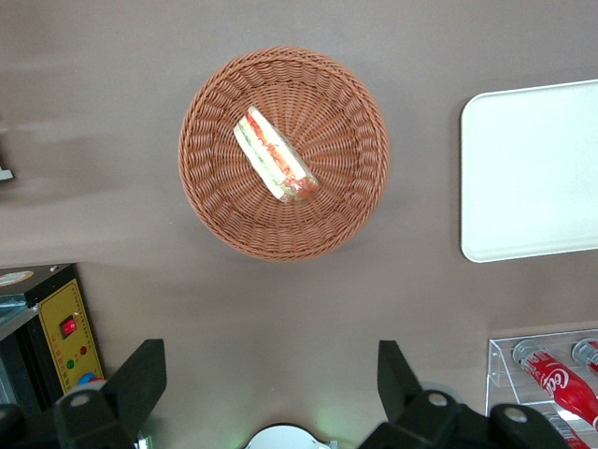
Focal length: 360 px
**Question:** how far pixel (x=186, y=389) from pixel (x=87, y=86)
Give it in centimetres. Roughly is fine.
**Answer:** 53

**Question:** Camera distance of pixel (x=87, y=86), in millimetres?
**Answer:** 525

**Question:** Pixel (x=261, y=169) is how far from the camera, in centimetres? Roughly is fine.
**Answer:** 46

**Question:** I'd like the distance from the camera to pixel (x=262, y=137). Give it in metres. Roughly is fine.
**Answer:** 0.47

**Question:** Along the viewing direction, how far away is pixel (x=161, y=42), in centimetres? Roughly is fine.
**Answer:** 51

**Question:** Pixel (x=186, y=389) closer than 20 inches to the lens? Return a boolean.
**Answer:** false

